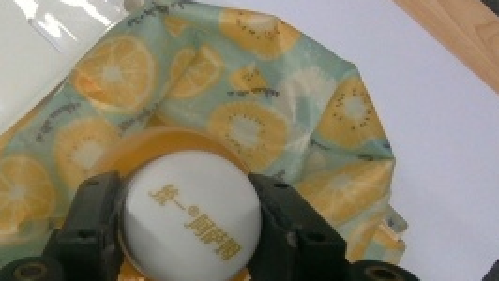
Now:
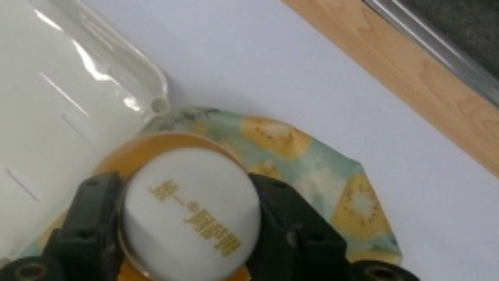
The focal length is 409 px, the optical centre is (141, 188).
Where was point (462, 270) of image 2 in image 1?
[464, 208]
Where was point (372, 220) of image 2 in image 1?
[364, 124]
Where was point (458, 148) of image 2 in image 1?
[472, 74]
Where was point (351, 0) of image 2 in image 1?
out of view
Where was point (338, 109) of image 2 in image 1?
[339, 25]
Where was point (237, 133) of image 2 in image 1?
[215, 29]
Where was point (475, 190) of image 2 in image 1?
[487, 121]
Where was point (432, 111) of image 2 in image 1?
[446, 35]
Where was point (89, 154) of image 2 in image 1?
[56, 63]
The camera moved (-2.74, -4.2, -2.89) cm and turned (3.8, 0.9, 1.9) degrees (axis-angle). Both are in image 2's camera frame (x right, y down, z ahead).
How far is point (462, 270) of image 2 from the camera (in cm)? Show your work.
Match in image 1: (464, 208)
Lens distortion: small
Corrected for the turn = (464, 208) rotated by (-3.8, -0.9, -1.9) degrees = (456, 224)
Disparity in y = 224 - 270 = -46 px
Pixels from centre = 224 - 188 = 36 px
Depth = (focal length · move down - pixels from centre · move ahead) / disparity = (409 · (-4.2) - 36 · (-2.89)) / (-46) = (-1717.8 - (-104.04)) / (-46) = -1613.76 / (-46) = 35.1 cm
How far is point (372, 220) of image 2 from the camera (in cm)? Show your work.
Match in image 1: (364, 124)
Lens distortion: small
Corrected for the turn = (364, 124) rotated by (-3.8, -0.9, -1.9) degrees = (352, 145)
Disparity in y = 145 - 220 = -75 px
Pixels from centre = 145 - 188 = -43 px
Depth = (focal length · move down - pixels from centre · move ahead) / disparity = (409 · (-4.2) - (-43) · (-2.89)) / (-75) = (-1717.8 - 124.27) / (-75) = -1842.07 / (-75) = 24.6 cm
